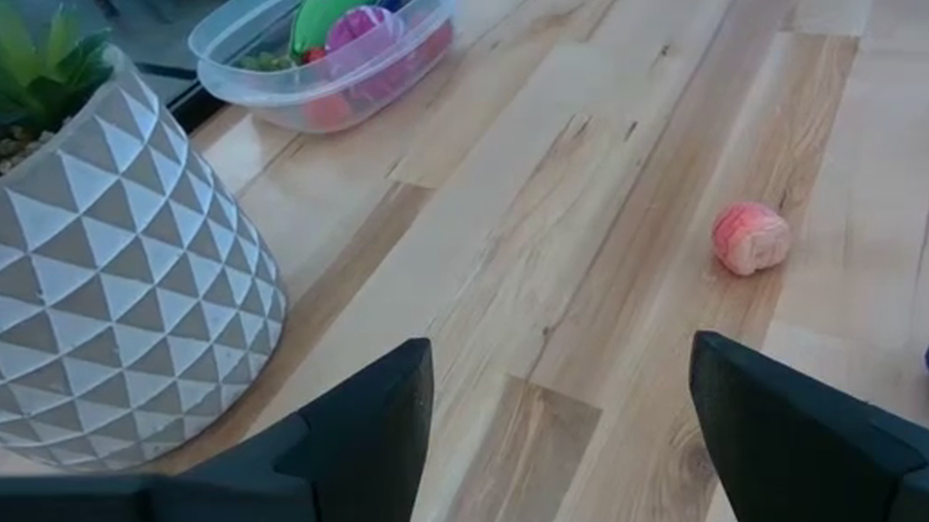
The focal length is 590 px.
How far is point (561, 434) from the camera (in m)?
0.211
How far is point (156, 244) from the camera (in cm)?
20.2
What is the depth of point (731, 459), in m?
0.089
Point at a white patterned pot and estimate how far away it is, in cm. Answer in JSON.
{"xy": [103, 298], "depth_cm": 19.1}
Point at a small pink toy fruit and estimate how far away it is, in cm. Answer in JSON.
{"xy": [749, 232], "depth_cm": 22.3}
